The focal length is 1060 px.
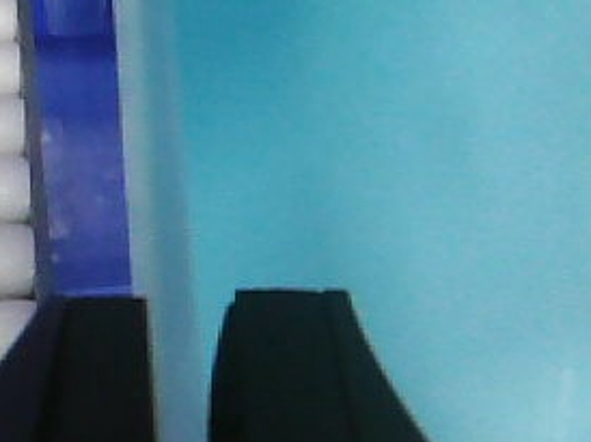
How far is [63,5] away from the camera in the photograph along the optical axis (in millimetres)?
478

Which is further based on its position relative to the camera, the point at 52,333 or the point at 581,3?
the point at 581,3

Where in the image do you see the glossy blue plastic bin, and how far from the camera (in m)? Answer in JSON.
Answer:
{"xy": [484, 18], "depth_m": 0.215}

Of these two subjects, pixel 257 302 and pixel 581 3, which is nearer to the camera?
pixel 257 302

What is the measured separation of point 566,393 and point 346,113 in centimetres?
6.6

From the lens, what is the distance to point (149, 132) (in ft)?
0.443

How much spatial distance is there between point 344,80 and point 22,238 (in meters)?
0.250

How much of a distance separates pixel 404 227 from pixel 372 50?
0.035 metres

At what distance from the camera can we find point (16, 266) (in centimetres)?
42.0

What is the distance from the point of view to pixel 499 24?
21.5 centimetres

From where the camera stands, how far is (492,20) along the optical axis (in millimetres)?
215

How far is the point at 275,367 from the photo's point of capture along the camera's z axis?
10.1 centimetres

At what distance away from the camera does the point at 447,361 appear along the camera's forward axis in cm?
21.4

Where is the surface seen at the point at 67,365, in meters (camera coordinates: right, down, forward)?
(-0.021, 0.013, 0.100)

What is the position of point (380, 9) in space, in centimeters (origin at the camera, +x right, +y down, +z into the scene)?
(1.7, -4.2, 21.2)

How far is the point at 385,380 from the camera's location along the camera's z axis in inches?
3.98

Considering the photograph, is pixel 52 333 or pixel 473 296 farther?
pixel 473 296

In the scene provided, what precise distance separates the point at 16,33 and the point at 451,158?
13.01 inches
